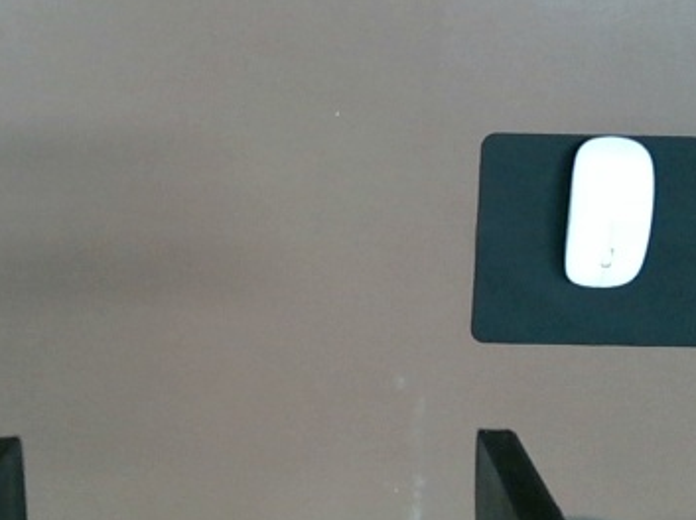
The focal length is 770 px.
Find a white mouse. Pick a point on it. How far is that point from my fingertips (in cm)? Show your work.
Where the fingertips would meet: at (253, 446), depth ≈ 16.4 cm
White mouse: at (614, 170), depth ≈ 54.9 cm
Ahead = object depth − fingertip depth = 54.9 − 16.4 = 38.5 cm
Right of the fingertips ≈ 23.5 cm
Down from the fingertips ≈ -5.3 cm
Total distance = √(ahead² + right² + down²) = √(38.5² + 23.5² + (-5.3)²) = 45.4 cm
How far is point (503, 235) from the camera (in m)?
0.57
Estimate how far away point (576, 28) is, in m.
0.55
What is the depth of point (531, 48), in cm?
54.9
